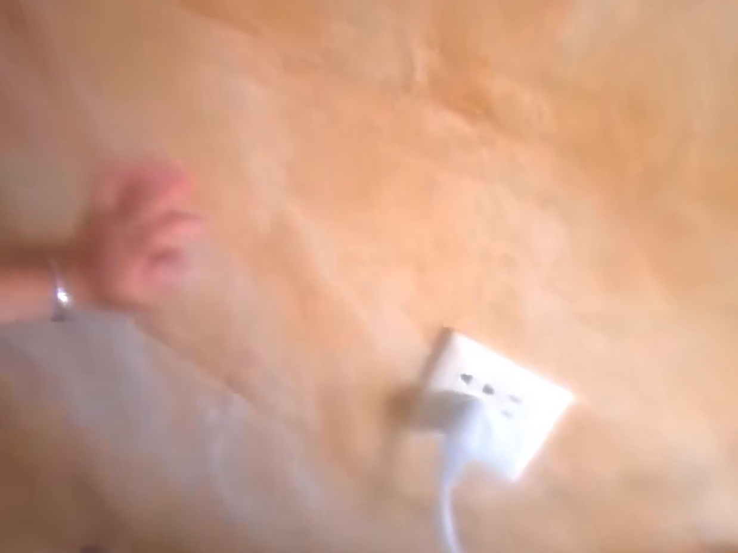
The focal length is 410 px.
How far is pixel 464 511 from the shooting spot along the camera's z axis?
32.4 cm

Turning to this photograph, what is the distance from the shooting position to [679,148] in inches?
8.89

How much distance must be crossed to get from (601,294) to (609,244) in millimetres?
32

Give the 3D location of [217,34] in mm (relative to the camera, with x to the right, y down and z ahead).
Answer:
(-119, -190, 322)

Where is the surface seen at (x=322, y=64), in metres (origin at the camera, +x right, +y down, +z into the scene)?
(-0.033, -0.152, 0.293)

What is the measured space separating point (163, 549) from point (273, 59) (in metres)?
0.569

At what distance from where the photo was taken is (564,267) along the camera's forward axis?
0.855ft

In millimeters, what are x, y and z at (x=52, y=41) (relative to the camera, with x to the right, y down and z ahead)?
(-317, -235, 412)

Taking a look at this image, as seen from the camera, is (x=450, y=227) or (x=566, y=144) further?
(x=450, y=227)

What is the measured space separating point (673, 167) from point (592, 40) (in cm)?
8.3

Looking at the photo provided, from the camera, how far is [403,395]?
0.320 metres

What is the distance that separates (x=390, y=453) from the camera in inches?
13.40

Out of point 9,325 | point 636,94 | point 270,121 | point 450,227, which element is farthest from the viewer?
point 9,325

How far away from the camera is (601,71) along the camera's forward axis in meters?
0.230

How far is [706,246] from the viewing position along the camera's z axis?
22.8 centimetres

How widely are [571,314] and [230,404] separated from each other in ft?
1.028

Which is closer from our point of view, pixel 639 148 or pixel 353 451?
pixel 639 148

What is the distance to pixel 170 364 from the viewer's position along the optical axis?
0.423 m

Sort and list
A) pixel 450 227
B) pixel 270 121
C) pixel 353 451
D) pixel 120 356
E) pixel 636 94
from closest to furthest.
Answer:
pixel 636 94 < pixel 450 227 < pixel 270 121 < pixel 353 451 < pixel 120 356

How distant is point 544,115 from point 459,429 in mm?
218

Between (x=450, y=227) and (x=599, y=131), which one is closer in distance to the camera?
(x=599, y=131)

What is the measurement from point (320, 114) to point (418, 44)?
88mm

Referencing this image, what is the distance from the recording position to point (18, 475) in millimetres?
778
